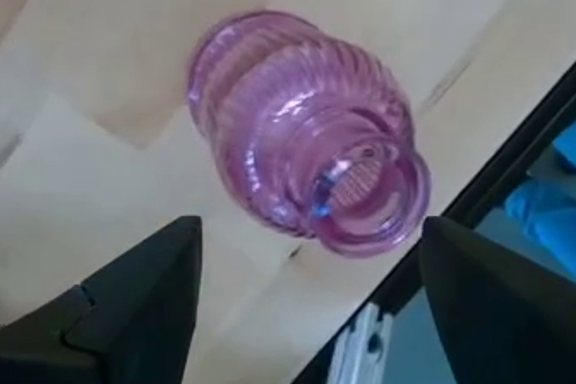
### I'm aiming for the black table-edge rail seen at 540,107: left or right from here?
right

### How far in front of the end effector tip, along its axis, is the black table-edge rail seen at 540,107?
about 17.0 centimetres

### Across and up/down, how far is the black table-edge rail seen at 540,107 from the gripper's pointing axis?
12.5 centimetres right, 2.1 centimetres down

